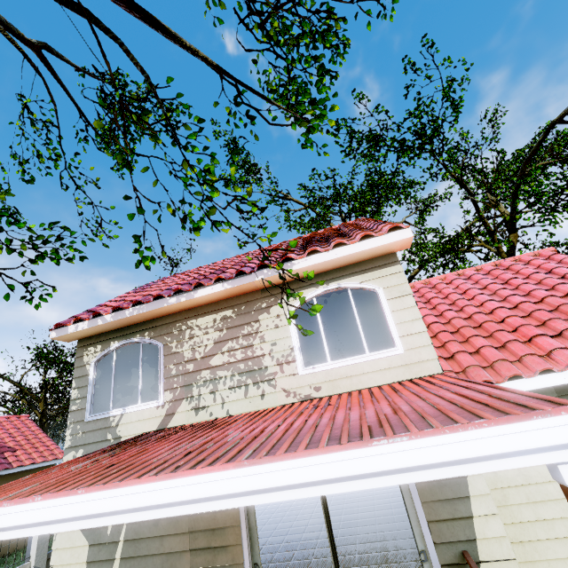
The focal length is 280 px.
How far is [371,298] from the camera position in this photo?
5.76 m

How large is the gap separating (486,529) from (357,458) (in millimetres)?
3807

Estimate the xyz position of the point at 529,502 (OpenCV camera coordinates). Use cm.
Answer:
(420, 375, 486)

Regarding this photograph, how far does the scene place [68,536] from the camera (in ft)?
18.3

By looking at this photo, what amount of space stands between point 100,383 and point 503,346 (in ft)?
29.4

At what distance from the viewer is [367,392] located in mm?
4703

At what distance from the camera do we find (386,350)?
5316 mm

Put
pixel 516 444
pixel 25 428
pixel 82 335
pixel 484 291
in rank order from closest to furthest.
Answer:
pixel 516 444 < pixel 82 335 < pixel 484 291 < pixel 25 428

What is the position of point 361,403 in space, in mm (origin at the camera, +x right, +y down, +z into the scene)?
(1025, 1576, 3750)

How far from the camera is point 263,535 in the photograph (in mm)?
8281

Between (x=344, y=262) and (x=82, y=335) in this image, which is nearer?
(x=344, y=262)

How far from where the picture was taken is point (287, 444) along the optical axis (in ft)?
8.26

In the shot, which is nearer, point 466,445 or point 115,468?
point 466,445

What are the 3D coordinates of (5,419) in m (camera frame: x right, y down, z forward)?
(-15.41, 7.50, 15.73)

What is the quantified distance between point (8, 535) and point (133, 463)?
1098 mm

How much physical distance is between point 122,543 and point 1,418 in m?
16.6

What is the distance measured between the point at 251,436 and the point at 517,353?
5.42 meters

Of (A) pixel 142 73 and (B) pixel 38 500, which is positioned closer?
(B) pixel 38 500

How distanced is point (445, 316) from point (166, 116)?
739cm

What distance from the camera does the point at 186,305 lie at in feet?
21.5

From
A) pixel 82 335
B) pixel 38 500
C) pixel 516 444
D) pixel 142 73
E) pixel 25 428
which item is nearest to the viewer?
pixel 516 444

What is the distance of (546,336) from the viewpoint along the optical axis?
5672 mm

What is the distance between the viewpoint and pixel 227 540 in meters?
4.86
